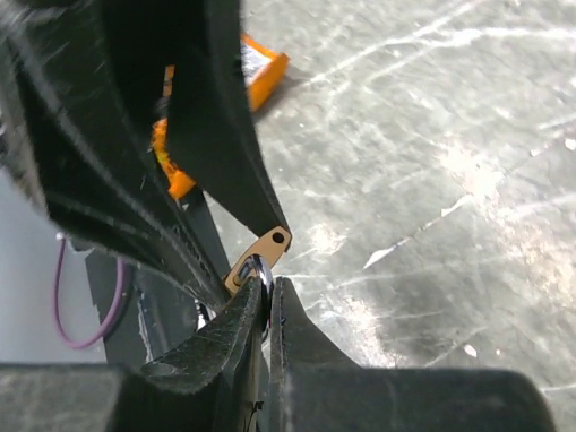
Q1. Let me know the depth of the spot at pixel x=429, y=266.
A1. Approx. 296 millimeters.

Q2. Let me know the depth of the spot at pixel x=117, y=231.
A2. Approx. 184 millimeters.

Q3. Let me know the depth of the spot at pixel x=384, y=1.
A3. Approx. 404 millimeters.

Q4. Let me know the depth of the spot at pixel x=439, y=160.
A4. Approx. 320 millimeters.

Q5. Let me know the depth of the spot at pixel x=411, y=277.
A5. Approx. 300 millimeters.

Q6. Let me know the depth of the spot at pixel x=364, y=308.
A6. Approx. 309 millimeters.

